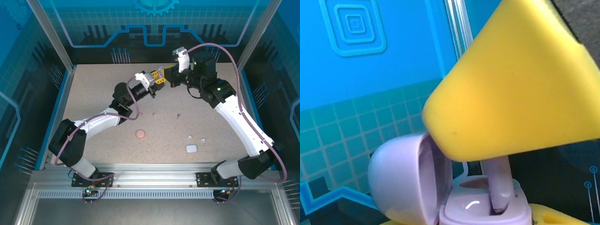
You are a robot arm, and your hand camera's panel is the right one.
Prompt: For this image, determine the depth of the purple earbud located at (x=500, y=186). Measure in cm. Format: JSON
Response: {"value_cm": 6.4}

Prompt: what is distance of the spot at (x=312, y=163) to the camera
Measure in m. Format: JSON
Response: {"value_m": 0.498}

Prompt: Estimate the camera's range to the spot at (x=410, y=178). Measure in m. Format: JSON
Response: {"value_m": 0.059}

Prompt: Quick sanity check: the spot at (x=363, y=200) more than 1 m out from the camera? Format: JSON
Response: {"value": false}

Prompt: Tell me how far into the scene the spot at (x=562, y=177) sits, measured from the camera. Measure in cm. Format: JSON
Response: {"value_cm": 70.0}

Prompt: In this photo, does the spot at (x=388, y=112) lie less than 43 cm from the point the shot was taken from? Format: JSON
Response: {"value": false}

